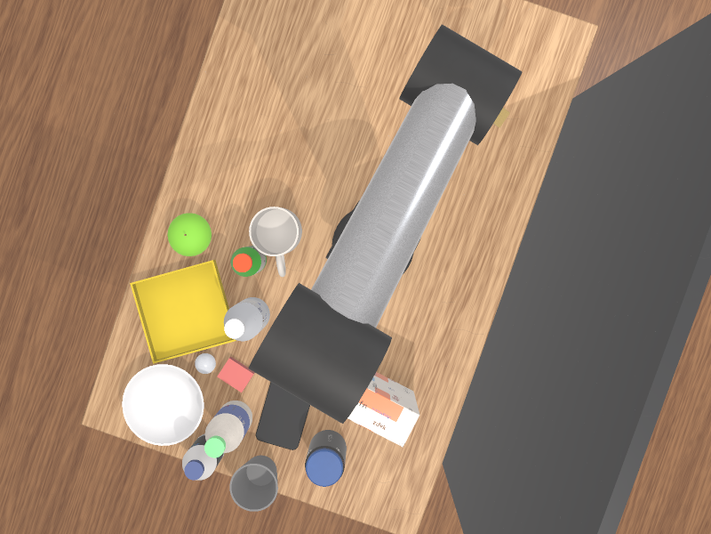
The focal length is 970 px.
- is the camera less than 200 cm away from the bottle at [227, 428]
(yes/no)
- Yes
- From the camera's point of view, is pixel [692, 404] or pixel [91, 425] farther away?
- That's pixel [692, 404].
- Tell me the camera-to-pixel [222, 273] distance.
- It's about 168 cm away.
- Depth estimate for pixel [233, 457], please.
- 170 cm or so.
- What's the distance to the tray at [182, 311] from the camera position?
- The camera is 168 cm from the tray at [182, 311].
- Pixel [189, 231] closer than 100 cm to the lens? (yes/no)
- No
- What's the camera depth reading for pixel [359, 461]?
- 169 cm.
